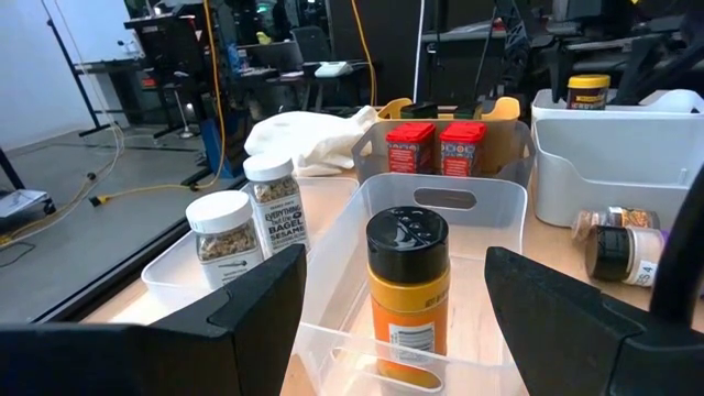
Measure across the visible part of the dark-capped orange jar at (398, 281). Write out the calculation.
Real span ≈ 4.3 cm
Endpoints: (370, 281), (449, 281)
Apparent span = 449 - 370 = 79 px
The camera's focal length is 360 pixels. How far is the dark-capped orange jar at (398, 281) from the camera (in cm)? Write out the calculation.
Distance from the camera = focal length · real span / apparent span = 360 · 4.3 / 79 = 19.6 cm
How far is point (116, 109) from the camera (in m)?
3.966
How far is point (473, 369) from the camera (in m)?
0.168
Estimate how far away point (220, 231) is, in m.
0.248
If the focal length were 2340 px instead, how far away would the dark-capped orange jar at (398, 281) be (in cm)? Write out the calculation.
Distance from the camera = focal length · real span / apparent span = 2340 · 4.3 / 79 = 127.4 cm
